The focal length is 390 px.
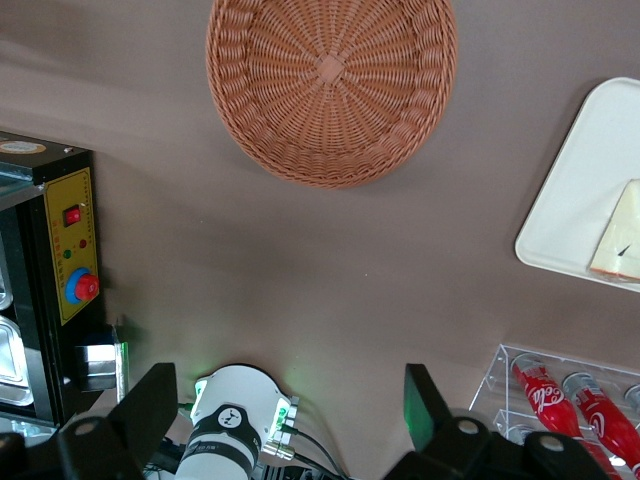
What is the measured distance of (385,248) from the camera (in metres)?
0.606

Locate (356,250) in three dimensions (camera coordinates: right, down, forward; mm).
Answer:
(53, 8, 612)

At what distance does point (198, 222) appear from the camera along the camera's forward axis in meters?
0.620

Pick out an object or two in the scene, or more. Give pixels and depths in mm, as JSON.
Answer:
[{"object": "black control box", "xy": [60, 270], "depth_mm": 561}, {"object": "cream tray", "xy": [575, 206], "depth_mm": 545}, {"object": "wide reddish-brown basket", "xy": [330, 86], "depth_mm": 504}, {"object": "sandwich", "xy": [620, 246], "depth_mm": 562}]

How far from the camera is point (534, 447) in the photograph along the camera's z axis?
9.5 centimetres

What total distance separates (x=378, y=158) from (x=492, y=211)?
193mm

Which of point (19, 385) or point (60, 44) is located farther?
point (19, 385)

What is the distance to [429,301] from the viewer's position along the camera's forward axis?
63.8 centimetres

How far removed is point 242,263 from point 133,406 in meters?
0.533

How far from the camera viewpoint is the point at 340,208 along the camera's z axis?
586 mm

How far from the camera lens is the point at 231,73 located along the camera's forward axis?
1.607 feet

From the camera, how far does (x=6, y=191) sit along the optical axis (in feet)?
1.478

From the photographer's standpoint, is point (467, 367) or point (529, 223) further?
point (467, 367)

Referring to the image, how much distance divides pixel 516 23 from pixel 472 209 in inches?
9.36

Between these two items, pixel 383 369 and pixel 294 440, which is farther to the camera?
pixel 294 440

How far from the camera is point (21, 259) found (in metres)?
0.521

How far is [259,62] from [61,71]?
287mm

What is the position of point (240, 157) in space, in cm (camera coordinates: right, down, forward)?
(-12.1, -12.9, 56.8)
